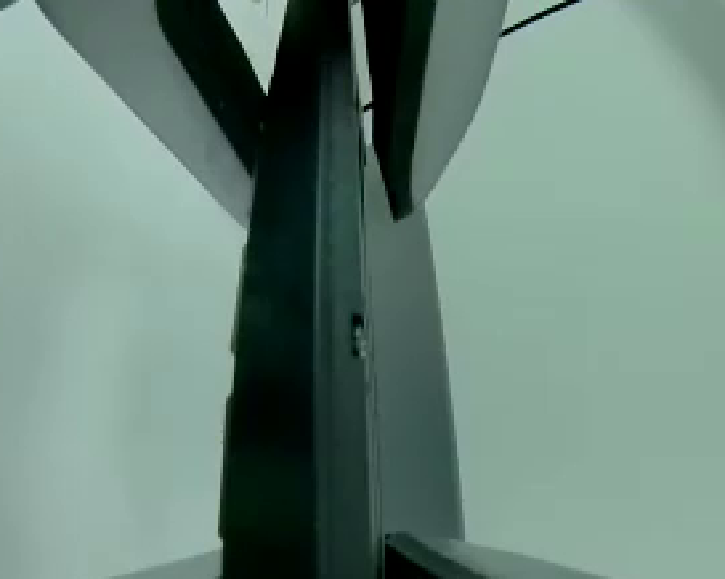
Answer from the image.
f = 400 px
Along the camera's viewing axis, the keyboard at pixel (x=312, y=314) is 64 mm out.
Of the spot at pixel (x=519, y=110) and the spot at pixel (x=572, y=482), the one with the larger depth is the spot at pixel (x=519, y=110).
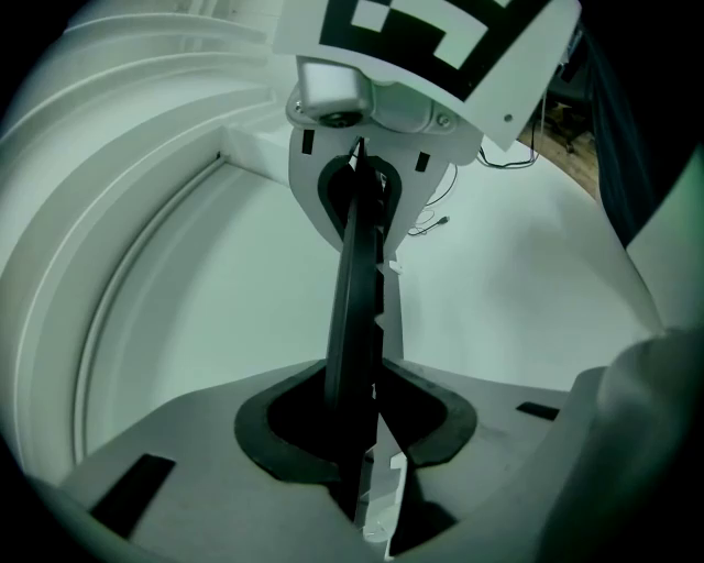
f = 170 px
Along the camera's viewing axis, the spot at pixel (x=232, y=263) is 545 mm out.
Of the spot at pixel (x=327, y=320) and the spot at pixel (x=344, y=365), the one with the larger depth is the spot at pixel (x=327, y=320).
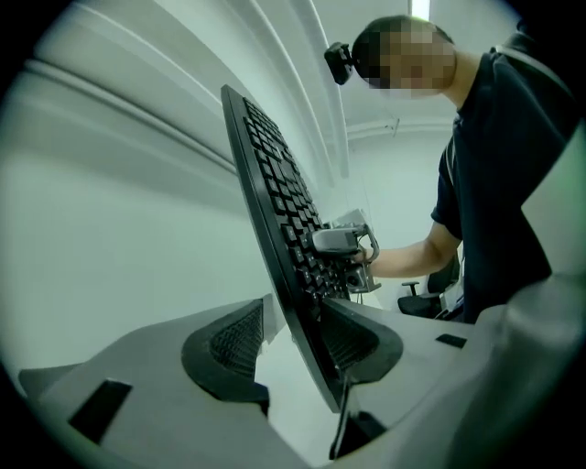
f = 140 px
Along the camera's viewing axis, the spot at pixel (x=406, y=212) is 1682 mm out.
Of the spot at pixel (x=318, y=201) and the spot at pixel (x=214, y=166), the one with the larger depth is the spot at pixel (x=318, y=201).
